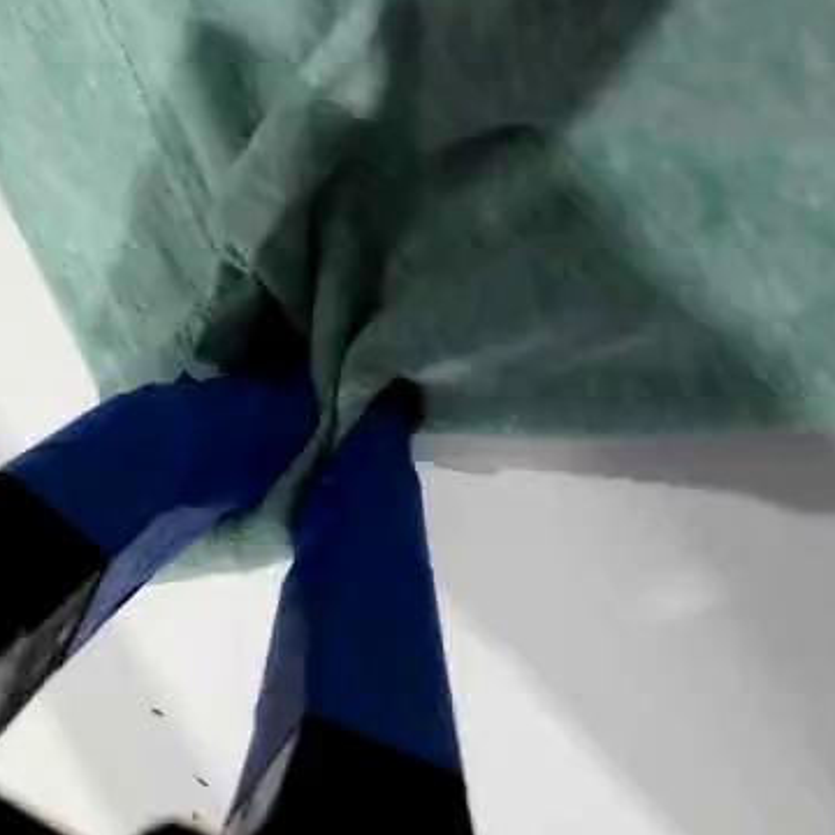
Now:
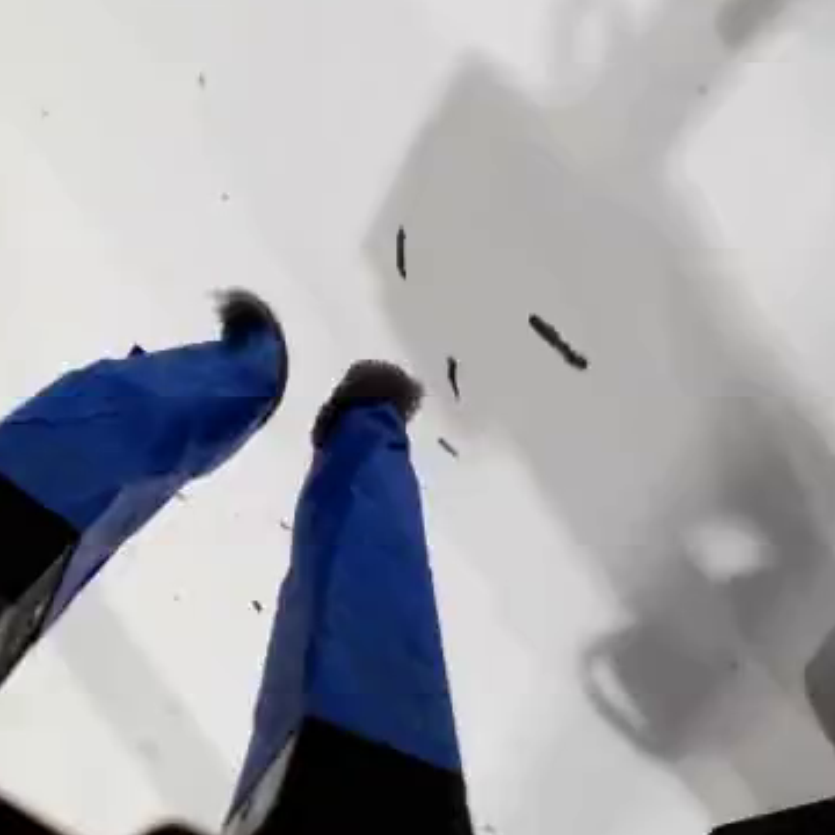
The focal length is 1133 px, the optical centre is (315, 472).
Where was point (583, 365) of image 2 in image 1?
out of view
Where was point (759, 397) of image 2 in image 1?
out of view
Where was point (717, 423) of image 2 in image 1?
out of view
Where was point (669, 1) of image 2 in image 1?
out of view
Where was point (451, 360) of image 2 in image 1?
out of view
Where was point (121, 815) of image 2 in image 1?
out of view
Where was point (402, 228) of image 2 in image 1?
out of view
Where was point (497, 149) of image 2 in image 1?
out of view
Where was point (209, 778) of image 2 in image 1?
out of view
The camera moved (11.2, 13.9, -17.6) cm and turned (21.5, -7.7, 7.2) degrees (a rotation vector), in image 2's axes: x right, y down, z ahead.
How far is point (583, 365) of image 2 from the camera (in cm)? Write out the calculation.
Same point in image 1: out of view, so can't triangulate
Depth by eye: about 23.8 cm
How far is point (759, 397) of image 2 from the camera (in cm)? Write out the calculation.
Same point in image 1: out of view, so can't triangulate
Depth by eye: about 22.0 cm
